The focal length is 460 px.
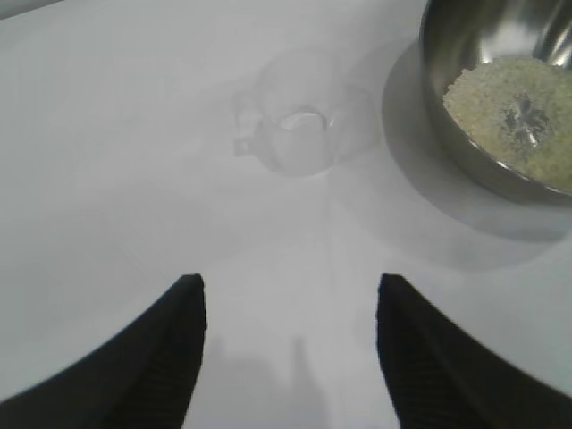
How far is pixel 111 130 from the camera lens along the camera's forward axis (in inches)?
15.03

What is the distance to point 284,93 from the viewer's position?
0.394 meters

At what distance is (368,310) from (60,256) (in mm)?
229

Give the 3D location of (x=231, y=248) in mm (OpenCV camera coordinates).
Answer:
(-45, 34, 346)

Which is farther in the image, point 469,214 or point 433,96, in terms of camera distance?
point 469,214

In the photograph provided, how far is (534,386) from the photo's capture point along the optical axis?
74mm

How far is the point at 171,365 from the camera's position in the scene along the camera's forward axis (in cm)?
9.3

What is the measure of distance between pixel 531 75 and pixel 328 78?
0.173 meters

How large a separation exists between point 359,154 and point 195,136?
135 mm

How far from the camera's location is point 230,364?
1.035ft

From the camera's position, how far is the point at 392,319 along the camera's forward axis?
0.108m

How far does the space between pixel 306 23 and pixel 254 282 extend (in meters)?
0.240

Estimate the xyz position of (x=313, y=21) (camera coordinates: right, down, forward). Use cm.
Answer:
(1.9, -16.4, 42.1)

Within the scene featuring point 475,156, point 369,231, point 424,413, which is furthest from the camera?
point 369,231

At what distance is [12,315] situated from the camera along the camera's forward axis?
12.92 inches

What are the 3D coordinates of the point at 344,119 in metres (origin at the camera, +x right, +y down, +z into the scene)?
(0.044, -0.070, 0.385)

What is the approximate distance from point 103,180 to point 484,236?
297 millimetres

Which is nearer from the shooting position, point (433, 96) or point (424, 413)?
point (424, 413)

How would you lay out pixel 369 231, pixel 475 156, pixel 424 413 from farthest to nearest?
pixel 369 231 → pixel 475 156 → pixel 424 413

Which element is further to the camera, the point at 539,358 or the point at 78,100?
the point at 78,100

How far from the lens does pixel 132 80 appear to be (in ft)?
1.308

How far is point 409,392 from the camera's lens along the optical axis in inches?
3.82

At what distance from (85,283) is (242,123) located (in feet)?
0.563
